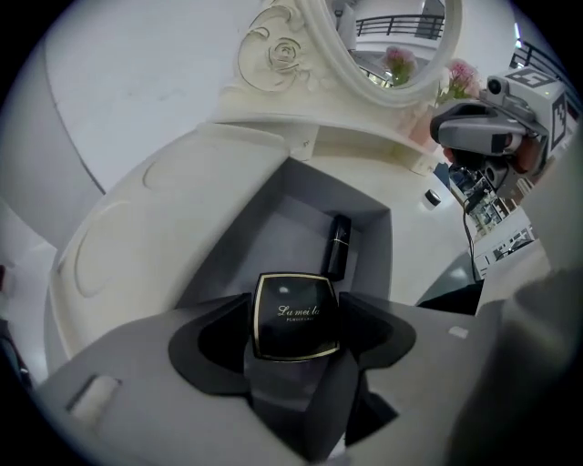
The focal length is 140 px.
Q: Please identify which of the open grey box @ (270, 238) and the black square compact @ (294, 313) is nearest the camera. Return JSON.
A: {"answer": "black square compact"}
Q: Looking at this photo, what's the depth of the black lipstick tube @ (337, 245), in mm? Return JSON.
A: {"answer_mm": 131}
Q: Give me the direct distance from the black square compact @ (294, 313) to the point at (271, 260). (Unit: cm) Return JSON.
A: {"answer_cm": 5.2}
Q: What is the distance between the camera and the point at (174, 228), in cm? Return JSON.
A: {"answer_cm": 6.9}
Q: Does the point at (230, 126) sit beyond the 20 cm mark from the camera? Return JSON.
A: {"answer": false}
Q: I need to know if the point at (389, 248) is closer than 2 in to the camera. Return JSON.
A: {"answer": false}
